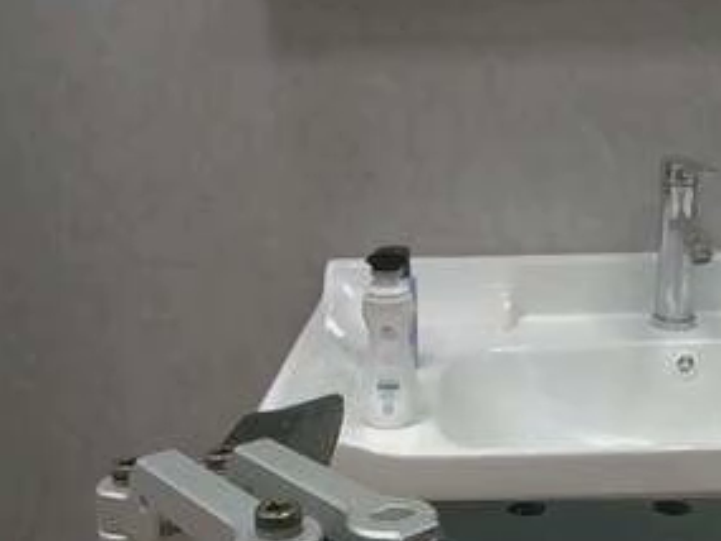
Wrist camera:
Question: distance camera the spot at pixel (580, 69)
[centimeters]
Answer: 106.5 centimeters

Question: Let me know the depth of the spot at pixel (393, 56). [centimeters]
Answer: 108.6 centimeters

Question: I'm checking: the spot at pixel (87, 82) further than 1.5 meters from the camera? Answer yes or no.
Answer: no

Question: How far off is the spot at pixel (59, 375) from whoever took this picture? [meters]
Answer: 1.226 meters

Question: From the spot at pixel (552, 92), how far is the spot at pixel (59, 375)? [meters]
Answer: 0.651 meters

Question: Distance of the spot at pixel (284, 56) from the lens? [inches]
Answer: 43.3 inches

